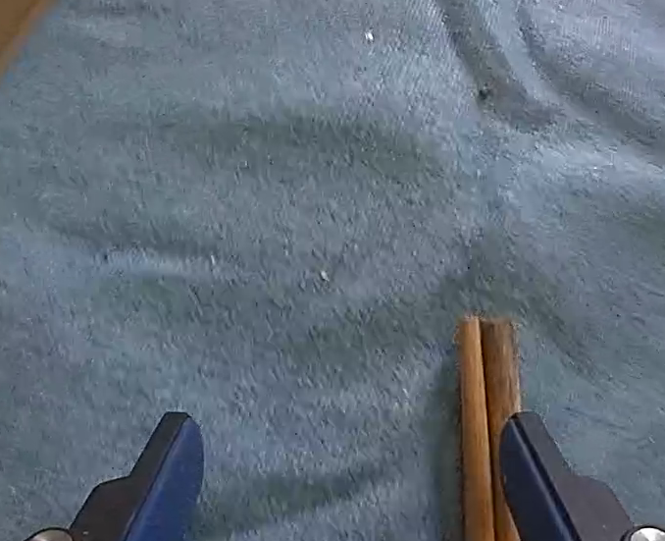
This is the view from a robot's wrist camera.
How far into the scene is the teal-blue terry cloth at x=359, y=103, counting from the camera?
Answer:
6 inches
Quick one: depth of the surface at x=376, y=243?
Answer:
6 inches
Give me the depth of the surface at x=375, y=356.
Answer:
5 inches
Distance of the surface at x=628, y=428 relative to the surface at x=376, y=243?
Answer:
3 inches
